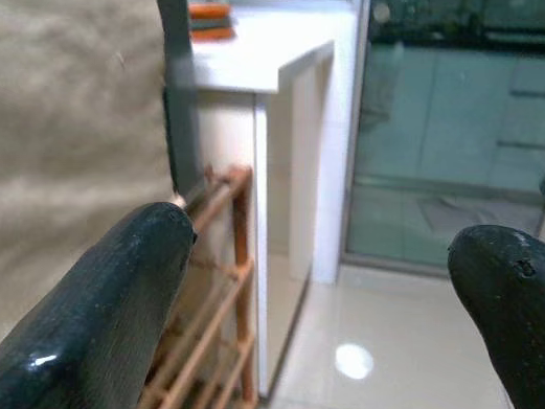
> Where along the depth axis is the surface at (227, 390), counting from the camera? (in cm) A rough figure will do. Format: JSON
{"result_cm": 75}
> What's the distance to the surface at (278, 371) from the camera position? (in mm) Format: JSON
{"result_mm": 1022}
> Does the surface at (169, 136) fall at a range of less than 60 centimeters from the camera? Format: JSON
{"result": true}
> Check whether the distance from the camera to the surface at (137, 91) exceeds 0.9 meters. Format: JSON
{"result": false}
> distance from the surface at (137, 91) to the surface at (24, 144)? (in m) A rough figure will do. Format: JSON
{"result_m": 0.12}
